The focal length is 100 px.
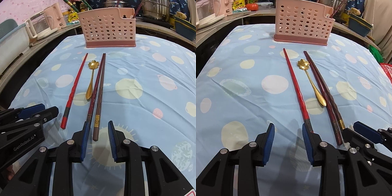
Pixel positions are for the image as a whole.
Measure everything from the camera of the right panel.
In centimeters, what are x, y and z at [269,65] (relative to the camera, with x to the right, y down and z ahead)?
(-5.2, -7.0, 20.3)

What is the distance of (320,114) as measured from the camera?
0.517ft

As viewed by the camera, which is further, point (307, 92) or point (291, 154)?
point (307, 92)

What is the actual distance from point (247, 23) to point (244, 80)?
27.52 inches

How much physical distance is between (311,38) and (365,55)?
29.3cm

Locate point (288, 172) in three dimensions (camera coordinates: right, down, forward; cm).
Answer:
(-0.5, 9.7, 10.3)

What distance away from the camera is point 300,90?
0.175 meters

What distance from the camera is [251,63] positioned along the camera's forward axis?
0.200m

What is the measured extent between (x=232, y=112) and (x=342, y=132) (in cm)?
17.1

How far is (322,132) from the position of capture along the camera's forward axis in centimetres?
14.1

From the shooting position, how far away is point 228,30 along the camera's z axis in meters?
0.369

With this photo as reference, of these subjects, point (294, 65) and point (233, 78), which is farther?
point (294, 65)

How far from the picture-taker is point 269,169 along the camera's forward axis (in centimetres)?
10.2

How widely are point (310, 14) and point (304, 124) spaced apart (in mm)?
284

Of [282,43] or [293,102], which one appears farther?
[282,43]

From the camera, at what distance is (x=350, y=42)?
16.11 inches

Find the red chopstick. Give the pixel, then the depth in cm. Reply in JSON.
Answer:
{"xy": [296, 85], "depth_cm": 18.1}

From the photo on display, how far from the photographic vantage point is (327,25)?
0.243 m
